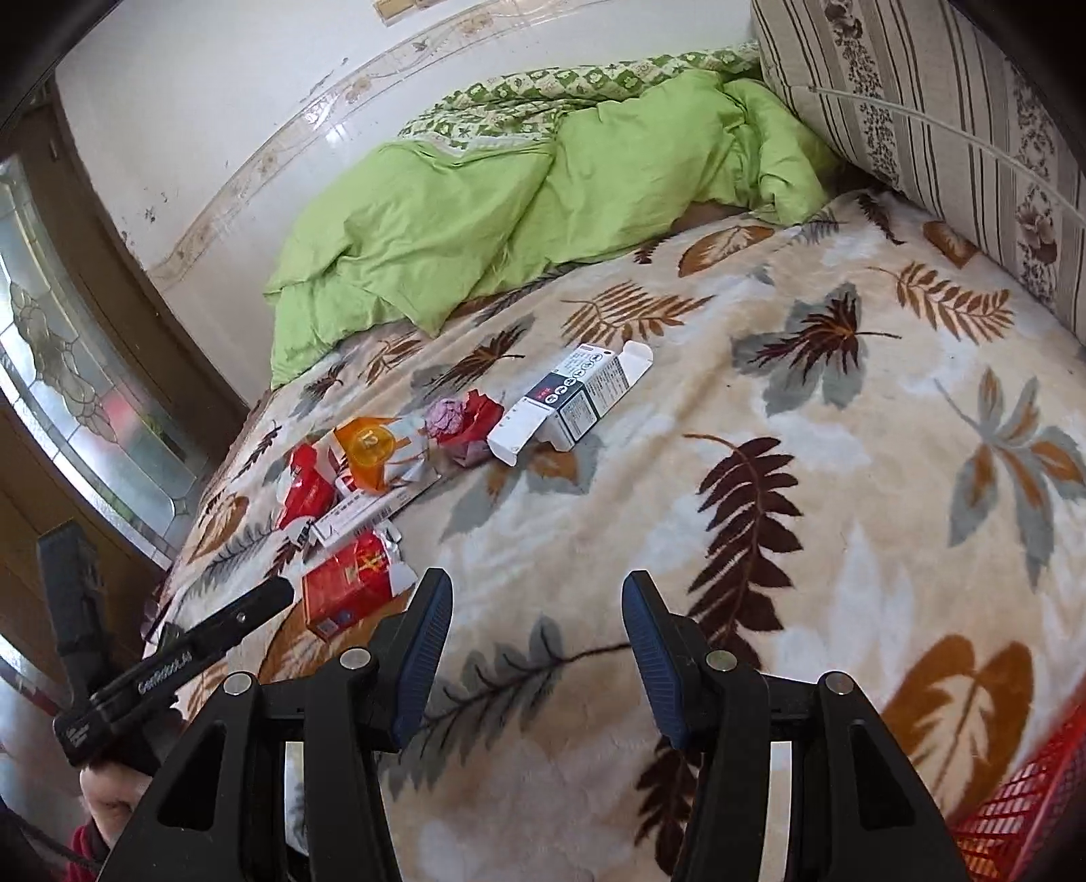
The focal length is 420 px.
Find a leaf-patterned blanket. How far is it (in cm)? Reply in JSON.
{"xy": [842, 469], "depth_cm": 18.2}
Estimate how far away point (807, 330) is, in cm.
26.6
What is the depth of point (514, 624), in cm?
21.1
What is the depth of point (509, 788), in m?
0.15
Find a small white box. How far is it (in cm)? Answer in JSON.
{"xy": [582, 387], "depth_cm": 28.5}
